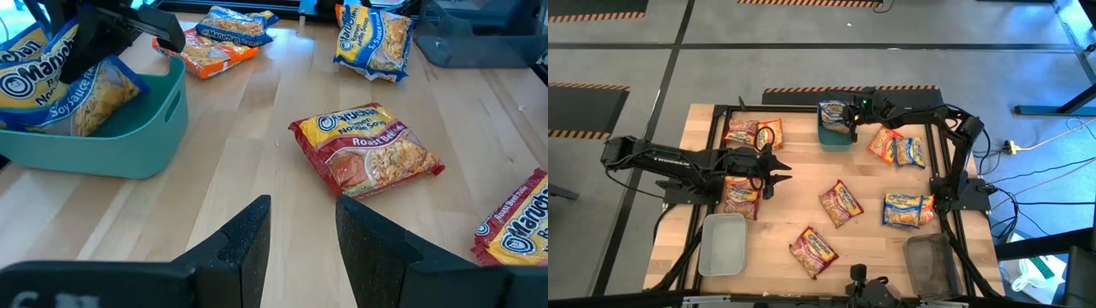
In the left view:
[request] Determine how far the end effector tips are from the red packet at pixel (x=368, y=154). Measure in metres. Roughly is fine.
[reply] Distance is 0.19 m.
